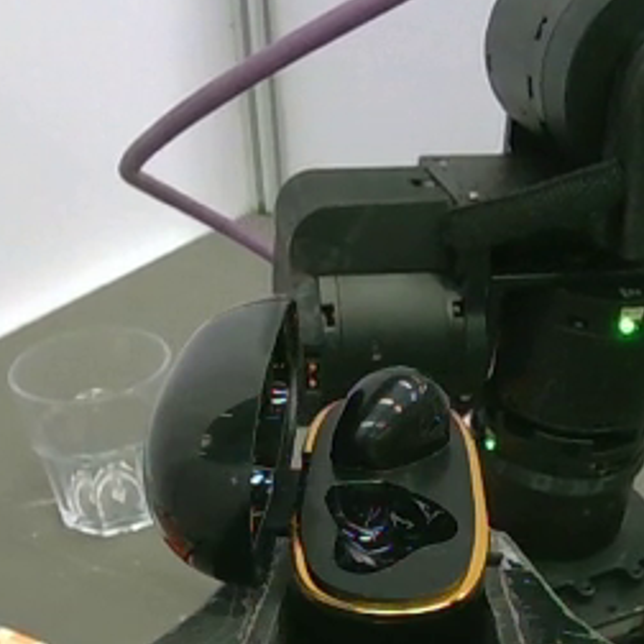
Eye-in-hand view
how wide would u say the small glossy black earbud at pixel (394, 428) is
Use centimeters. Reply in plain English. Just about 1.4 centimetres.
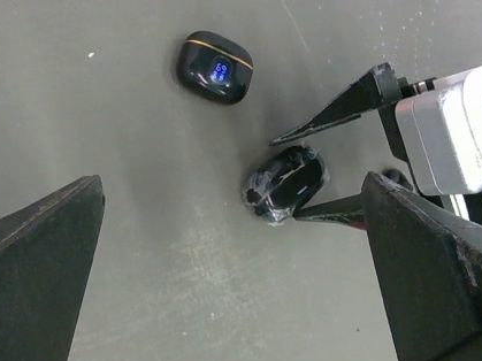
how wide would u say the black oval charging case at pixel (213, 66) is
Use centimeters. Reply in plain English. Just about 5.2 centimetres.
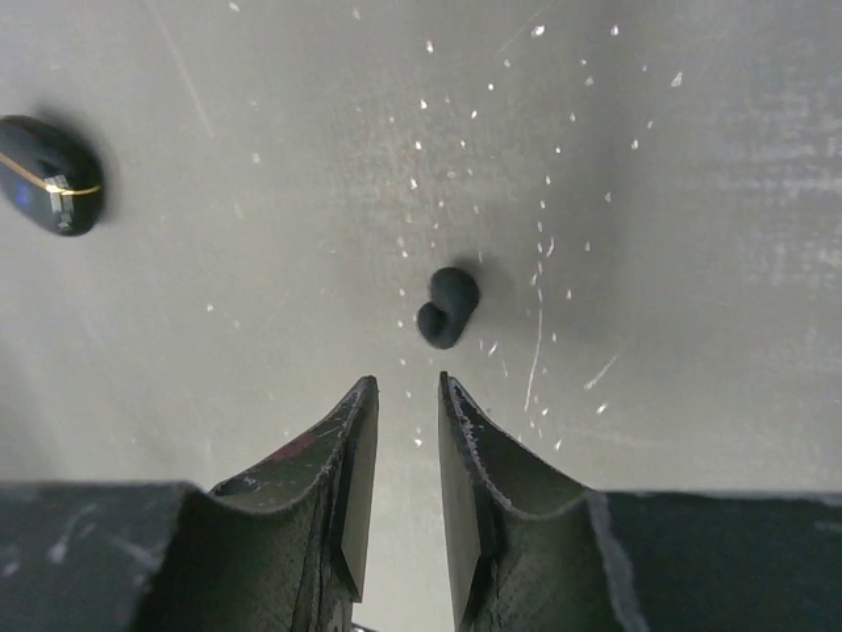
how wide would u say the glossy black earbud at pixel (454, 290) is
Use centimeters. Reply in plain English. Just about 1.4 centimetres.
